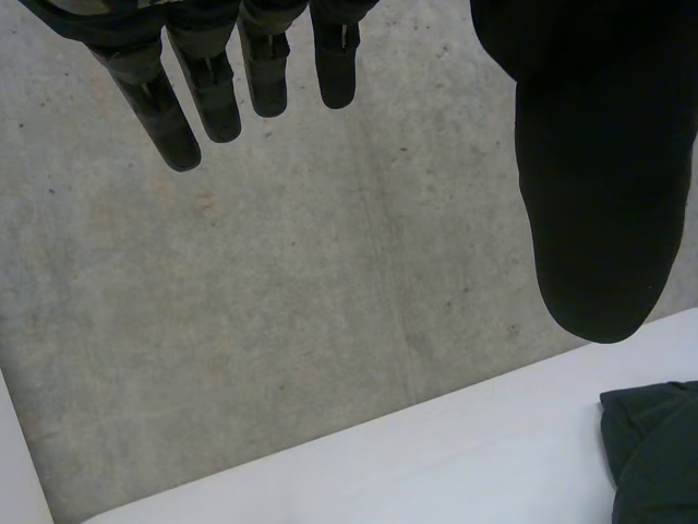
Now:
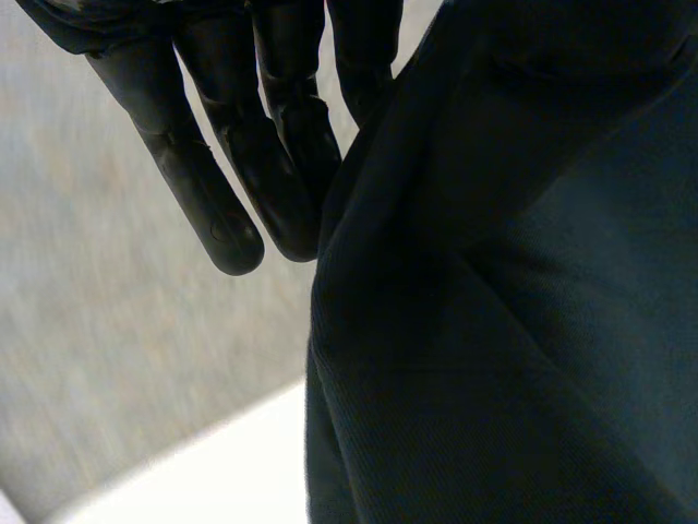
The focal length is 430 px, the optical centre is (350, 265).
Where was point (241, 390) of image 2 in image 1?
[278, 429]
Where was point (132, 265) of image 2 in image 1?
[206, 291]
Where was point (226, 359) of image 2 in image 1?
[270, 396]
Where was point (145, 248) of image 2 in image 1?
[221, 277]
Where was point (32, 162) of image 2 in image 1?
[143, 183]
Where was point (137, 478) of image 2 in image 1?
[164, 498]
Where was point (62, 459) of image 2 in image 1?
[100, 463]
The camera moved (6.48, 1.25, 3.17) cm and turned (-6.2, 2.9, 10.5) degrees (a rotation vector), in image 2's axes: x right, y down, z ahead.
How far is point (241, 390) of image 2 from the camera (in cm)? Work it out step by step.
Same point in image 1: (278, 429)
Lens distortion: small
With the camera's turn undone = (278, 429) rotated by (6.2, -2.9, -10.5) degrees = (285, 391)
Shift in x = 285 - 241 = 44 px
Pixels from centre = 285 - 350 = -65 px
Depth = (focal length * move right - pixels from centre * move ahead) / shift = (430 * 6.48 - (-65) * 3.17) / 44 = (2786.4 - (-206.05)) / 44 = 2992.45 / 44 = 68.0 cm
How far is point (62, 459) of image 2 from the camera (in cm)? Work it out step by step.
Same point in image 1: (100, 463)
Lens distortion: small
With the camera's turn undone = (100, 463) rotated by (6.2, -2.9, -10.5) degrees = (119, 456)
Shift in x = 119 - 62 = 57 px
Pixels from centre = 119 - 350 = -231 px
Depth = (focal length * move right - pixels from centre * move ahead) / shift = (430 * 6.48 - (-231) * 3.17) / 57 = (2786.4 - (-732.27)) / 57 = 3518.67 / 57 = 61.7 cm
